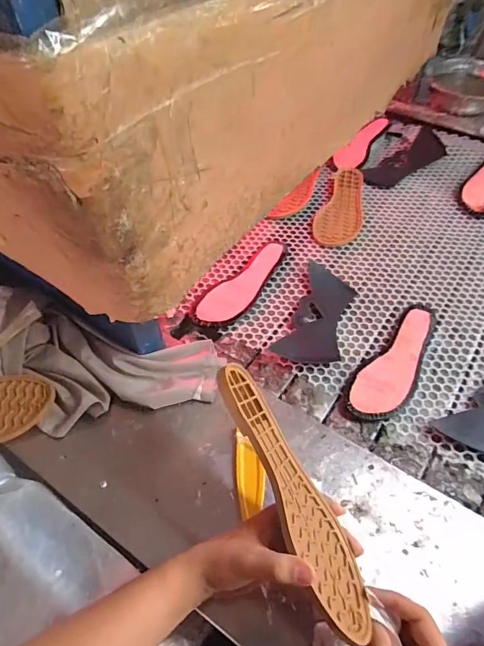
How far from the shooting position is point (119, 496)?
42.0 centimetres

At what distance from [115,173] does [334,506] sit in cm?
34.9

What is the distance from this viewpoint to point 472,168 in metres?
0.872

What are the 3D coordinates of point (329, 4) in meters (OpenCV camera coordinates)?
(0.094, -0.341, 0.448)

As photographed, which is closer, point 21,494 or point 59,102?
point 59,102

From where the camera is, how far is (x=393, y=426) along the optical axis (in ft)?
1.641

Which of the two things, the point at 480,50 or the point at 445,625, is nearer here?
the point at 445,625

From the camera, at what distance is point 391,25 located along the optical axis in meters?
0.595

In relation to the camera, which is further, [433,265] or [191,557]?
[433,265]

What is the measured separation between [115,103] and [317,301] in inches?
16.28

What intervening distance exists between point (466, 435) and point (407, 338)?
155mm

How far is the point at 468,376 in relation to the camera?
54.7 cm

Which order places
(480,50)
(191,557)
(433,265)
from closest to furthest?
(191,557) → (433,265) → (480,50)

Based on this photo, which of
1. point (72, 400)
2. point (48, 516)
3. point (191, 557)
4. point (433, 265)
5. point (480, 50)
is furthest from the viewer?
point (480, 50)

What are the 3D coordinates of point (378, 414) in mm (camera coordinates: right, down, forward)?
(176, 119, 507)

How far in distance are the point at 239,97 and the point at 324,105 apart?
200 mm

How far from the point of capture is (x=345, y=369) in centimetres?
55.8

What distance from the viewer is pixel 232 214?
49.2cm

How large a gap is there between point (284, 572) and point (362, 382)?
307 millimetres

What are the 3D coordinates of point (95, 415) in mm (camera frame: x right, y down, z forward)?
(-177, 113, 470)

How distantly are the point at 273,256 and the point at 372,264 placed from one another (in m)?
0.174

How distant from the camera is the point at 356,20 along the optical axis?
505mm

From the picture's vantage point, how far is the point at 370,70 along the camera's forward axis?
60.6 cm
